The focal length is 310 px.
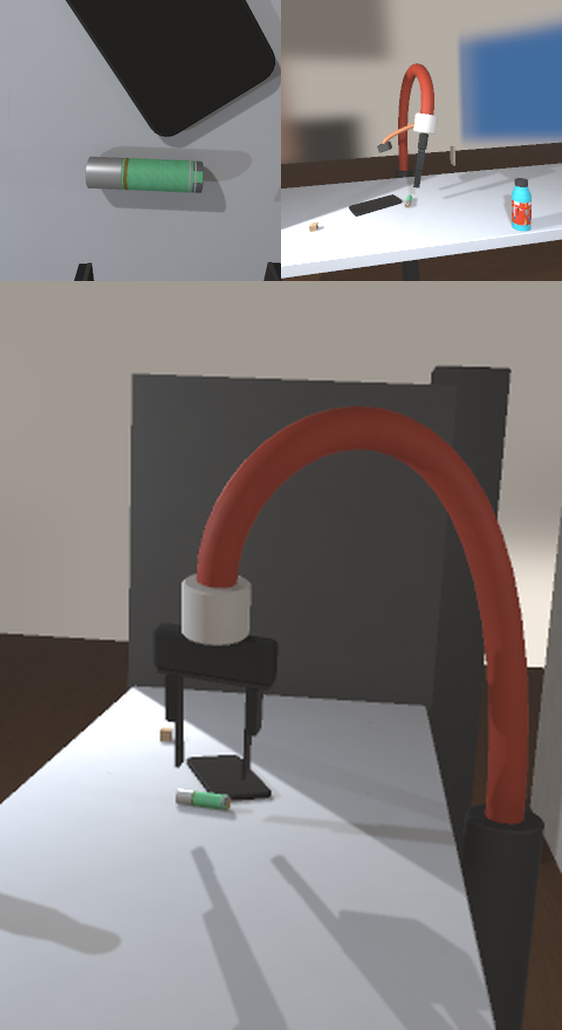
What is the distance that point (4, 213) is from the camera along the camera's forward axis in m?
0.203

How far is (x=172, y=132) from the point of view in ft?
0.555

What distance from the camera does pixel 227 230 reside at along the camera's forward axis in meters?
0.189

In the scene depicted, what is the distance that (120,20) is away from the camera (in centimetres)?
15.8

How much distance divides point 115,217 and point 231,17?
13.4 cm

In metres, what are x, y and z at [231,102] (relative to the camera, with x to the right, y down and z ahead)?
(0.052, -0.021, 0.170)

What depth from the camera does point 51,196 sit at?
19.7 centimetres

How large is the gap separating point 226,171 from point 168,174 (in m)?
0.039

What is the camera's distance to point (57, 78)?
178mm

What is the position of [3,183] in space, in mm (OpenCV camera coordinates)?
(-84, 27, 198)

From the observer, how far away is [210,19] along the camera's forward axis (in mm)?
153

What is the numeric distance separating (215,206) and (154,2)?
0.397 feet

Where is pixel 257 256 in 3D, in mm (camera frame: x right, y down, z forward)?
(76, 75, 191)

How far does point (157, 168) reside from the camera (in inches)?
6.59

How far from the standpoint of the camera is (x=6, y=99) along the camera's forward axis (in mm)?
184
